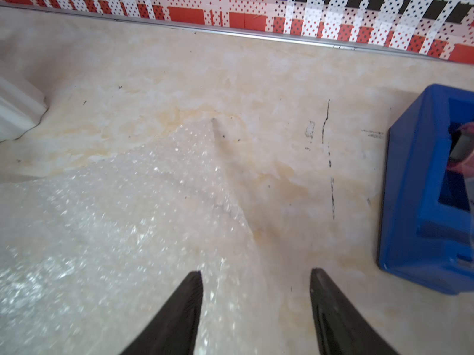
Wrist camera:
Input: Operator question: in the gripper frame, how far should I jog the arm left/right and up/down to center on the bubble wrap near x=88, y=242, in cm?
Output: Left by 16.0 centimeters, down by 5.2 centimeters
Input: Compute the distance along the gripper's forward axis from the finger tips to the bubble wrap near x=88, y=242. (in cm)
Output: ~8.0 centimeters
